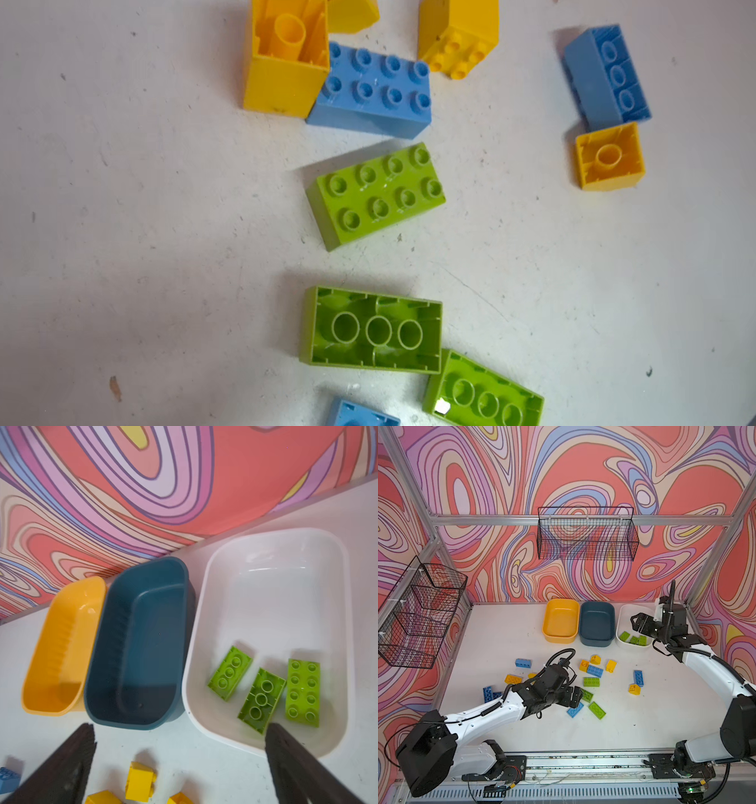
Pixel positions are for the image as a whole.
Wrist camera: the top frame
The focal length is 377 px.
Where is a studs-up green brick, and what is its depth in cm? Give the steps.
Position in the image: (380, 195)
Endpoints: (363, 163), (387, 225)
Size in pixels = √((387 - 363)² + (225 - 163)²) = 66 px
Real size ≈ 3.0 cm
Depth = focal length · real size / size in pixels = 377 · 3.0 / 66 = 17.1 cm
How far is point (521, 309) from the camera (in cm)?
22.4
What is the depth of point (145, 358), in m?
0.157
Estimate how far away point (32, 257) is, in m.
0.150
